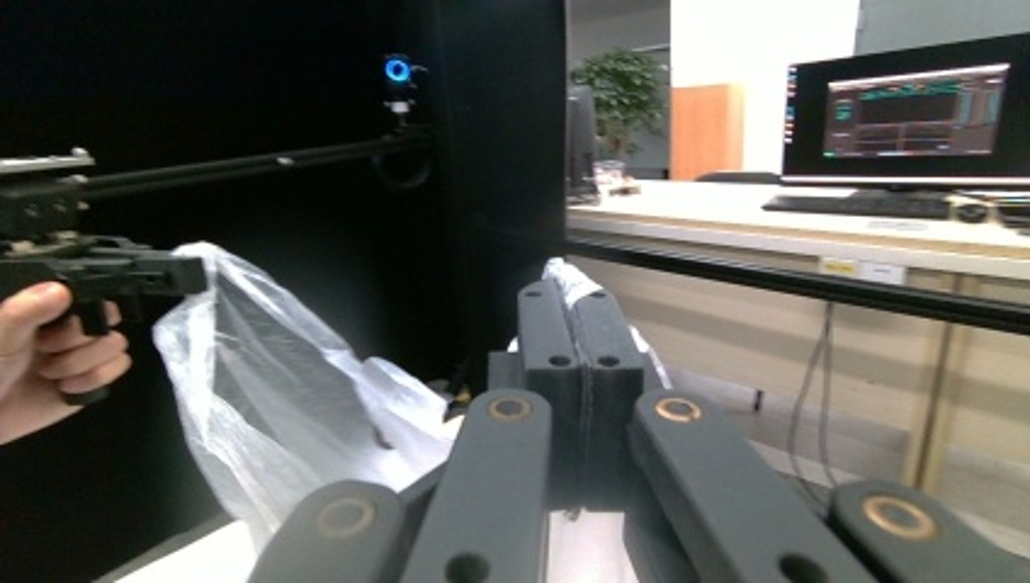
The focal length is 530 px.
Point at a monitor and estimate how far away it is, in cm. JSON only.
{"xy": [907, 115], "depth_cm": 140.9}
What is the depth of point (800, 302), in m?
1.39
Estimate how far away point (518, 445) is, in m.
0.06
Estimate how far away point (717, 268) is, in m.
1.12
